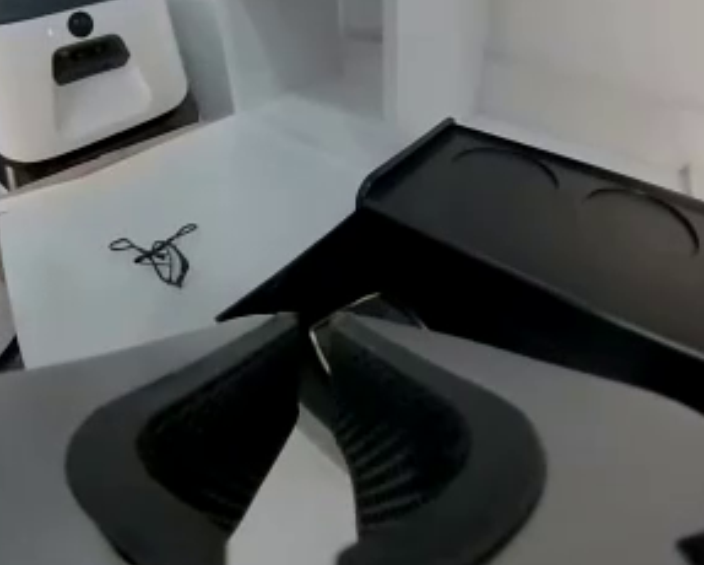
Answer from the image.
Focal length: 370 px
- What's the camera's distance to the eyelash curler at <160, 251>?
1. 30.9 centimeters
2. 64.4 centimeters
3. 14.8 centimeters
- 1
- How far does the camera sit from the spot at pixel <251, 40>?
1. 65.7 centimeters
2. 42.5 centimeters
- 2
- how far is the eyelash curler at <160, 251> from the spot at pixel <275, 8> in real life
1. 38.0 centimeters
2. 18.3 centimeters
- 1
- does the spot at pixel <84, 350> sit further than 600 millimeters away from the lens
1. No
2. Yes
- 1
